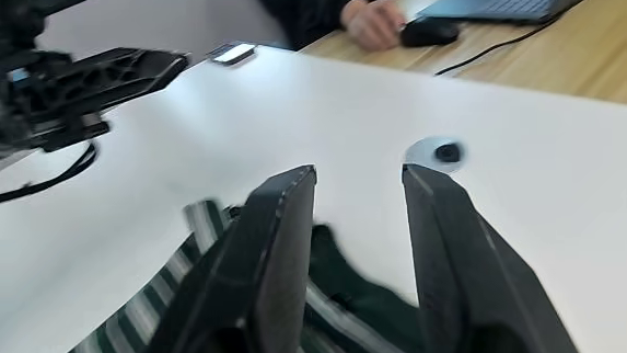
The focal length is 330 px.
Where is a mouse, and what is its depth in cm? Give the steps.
Location: (434, 34)
Endpoints: (401, 32), (459, 32)
Span in pixels = 459 - 401 = 58 px
Actual span: about 9.9 cm
Depth = focal length * actual span / span in pixels = 330 * 9.9 / 58 = 56.3 cm
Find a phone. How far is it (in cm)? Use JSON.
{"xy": [230, 54], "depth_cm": 84.4}
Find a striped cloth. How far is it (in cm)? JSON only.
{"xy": [361, 344], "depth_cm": 20.2}
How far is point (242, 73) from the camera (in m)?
0.738
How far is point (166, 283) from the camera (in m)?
0.299
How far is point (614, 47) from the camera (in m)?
0.399
